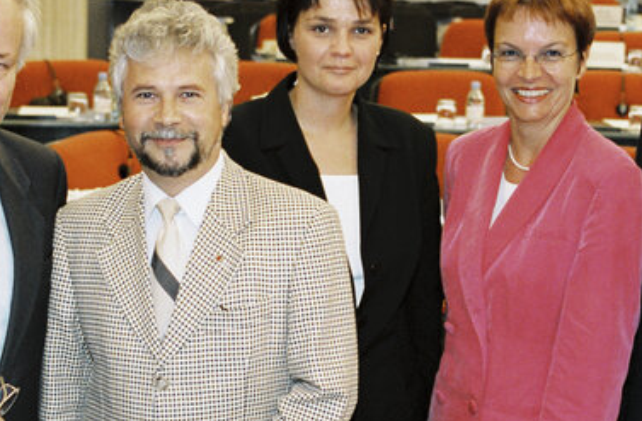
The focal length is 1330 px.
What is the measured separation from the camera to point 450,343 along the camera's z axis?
251 cm

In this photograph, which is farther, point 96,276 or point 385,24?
point 385,24

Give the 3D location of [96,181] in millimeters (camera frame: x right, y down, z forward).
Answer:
(-829, -107, 4873)

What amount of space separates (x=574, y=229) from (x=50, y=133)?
16.5 feet

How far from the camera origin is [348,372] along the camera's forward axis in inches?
85.1

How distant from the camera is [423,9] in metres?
12.4

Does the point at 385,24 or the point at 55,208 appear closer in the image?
the point at 55,208

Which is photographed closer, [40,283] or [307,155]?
[40,283]

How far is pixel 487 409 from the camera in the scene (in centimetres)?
242

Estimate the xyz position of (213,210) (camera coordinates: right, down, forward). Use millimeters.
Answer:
(-175, 0, 2166)

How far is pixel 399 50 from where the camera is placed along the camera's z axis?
12.0 meters

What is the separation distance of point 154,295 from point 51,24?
27.3 ft

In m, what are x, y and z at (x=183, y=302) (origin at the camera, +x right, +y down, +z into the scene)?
(-0.22, 0.15, 2.11)

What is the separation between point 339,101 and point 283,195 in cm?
52

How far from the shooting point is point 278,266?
2.14 metres

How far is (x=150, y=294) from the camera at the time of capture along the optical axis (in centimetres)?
214

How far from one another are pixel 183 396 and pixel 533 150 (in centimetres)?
84

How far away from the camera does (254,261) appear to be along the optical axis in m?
2.13

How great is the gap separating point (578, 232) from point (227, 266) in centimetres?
66

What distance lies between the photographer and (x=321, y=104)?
270cm

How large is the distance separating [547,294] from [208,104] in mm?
703
